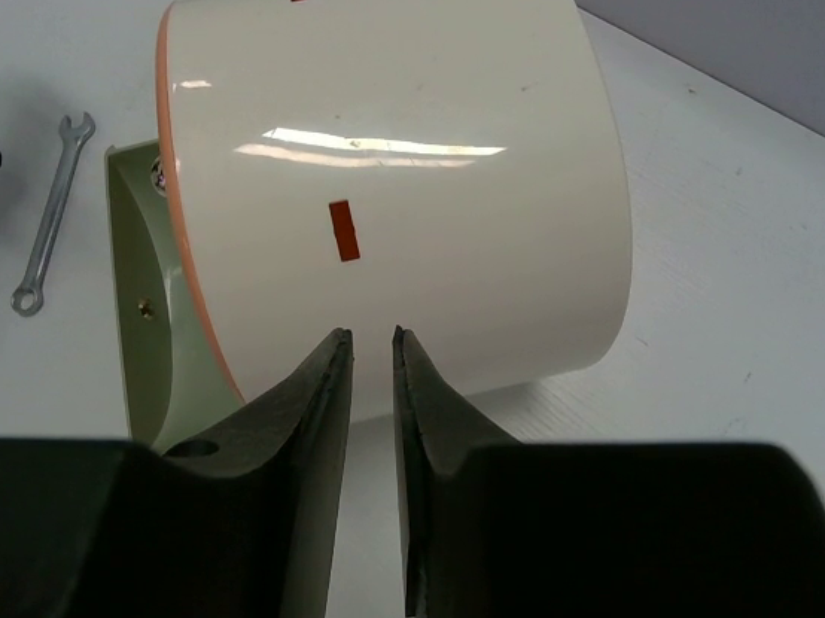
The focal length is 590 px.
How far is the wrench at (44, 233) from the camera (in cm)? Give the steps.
Actual size ≈ 17.7 cm
Edge pixels: (21, 314), (77, 126)
Size in pixels = √((77 - 21)² + (314 - 126)²) = 196 px
Distance = focal length × actual size / size in pixels = 590 × 17.7 / 196 = 53.3 cm
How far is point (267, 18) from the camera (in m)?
0.235
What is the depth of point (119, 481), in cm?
3.3
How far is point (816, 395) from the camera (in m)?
0.405
